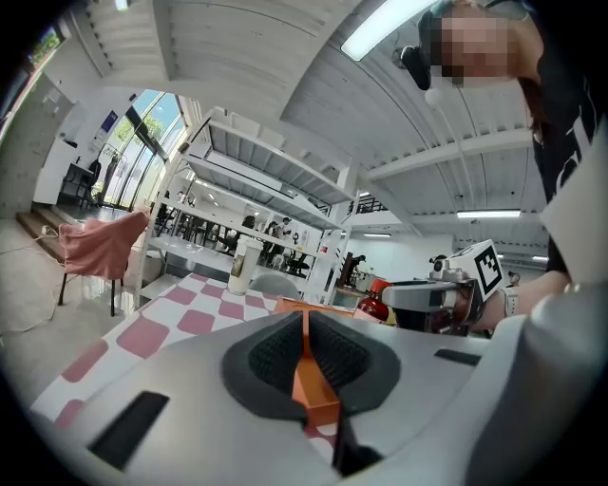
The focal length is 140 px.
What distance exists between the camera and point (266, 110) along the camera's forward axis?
163.4 centimetres

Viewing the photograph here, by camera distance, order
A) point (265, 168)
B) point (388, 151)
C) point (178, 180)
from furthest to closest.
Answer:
point (178, 180) > point (388, 151) > point (265, 168)

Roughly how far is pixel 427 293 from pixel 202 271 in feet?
4.55

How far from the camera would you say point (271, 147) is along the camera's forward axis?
1.27 meters

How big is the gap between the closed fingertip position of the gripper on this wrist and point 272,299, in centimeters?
45.4

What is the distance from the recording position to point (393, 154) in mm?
1886

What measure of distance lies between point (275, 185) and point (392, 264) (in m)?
6.20

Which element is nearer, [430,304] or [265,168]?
[430,304]

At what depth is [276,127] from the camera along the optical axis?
5.923 feet

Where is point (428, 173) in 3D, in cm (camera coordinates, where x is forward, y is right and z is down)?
(186.5, 213.0, -118.9)

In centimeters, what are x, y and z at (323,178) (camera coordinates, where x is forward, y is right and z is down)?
(156.1, 21.5, -73.0)

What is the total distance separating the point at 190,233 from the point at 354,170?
3.36 meters

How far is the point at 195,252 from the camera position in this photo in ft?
4.01

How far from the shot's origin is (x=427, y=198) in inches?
98.18

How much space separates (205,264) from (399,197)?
383.2 cm

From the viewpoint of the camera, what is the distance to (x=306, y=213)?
1626 millimetres

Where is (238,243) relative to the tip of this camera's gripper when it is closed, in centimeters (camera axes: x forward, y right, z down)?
(32.7, -21.9, -5.0)

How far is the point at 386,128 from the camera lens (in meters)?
1.50

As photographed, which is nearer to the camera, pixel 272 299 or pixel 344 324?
pixel 344 324

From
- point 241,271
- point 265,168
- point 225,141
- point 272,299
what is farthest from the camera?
point 265,168

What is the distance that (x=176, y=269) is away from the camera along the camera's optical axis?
1.42 metres

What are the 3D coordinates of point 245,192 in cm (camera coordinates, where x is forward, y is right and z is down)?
(157.1, -69.7, -59.2)

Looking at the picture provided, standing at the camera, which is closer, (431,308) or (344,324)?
(344,324)

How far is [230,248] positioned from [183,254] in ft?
6.60

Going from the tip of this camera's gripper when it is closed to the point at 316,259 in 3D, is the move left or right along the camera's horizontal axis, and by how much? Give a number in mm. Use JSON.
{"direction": "right", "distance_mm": 183}

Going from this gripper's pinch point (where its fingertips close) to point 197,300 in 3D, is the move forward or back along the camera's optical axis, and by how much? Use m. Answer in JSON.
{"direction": "forward", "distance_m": 0.189}
